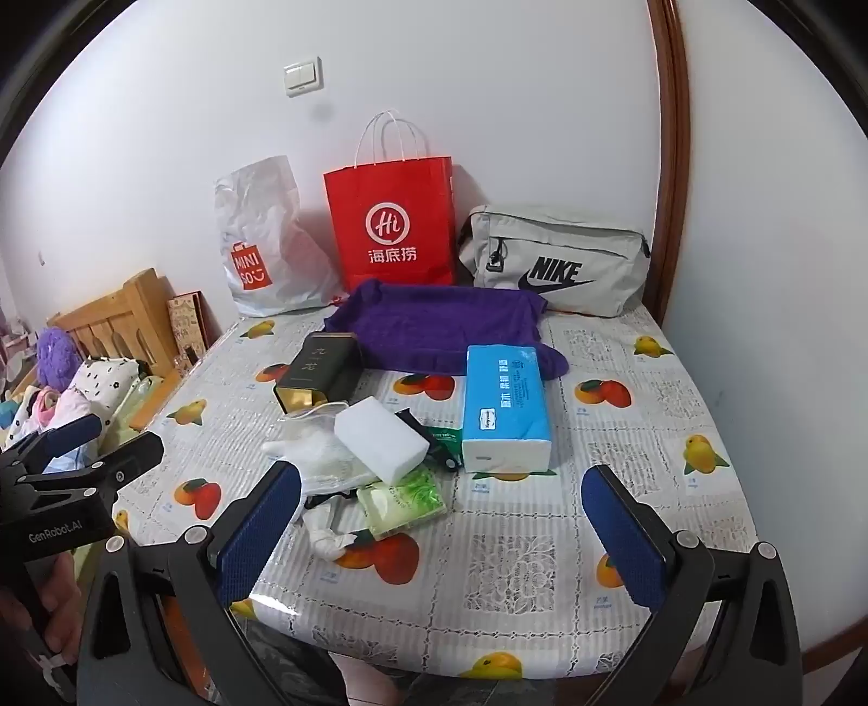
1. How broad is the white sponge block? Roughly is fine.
2in.
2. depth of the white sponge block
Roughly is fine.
12in.
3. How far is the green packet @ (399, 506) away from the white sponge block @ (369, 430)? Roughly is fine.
3in.
